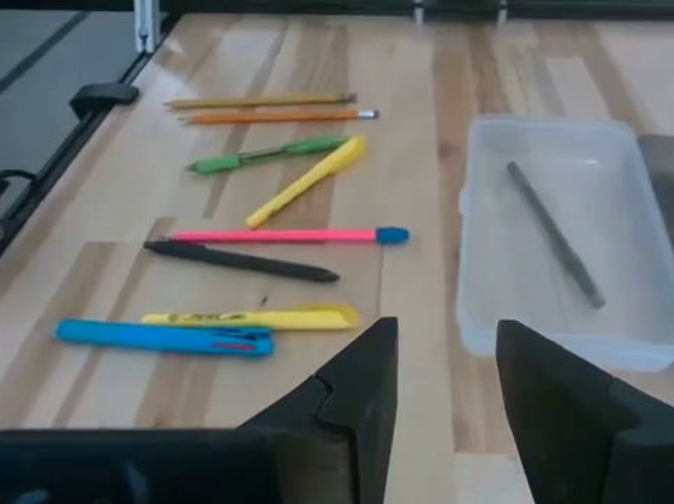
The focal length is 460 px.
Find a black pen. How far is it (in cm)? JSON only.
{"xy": [192, 252], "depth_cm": 32.4}
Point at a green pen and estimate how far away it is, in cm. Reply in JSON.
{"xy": [324, 143], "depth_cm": 40.7}
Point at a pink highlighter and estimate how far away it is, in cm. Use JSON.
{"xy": [383, 235], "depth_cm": 33.6}
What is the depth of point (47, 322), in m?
0.292
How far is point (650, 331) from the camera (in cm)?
28.0
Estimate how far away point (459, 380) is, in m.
0.272
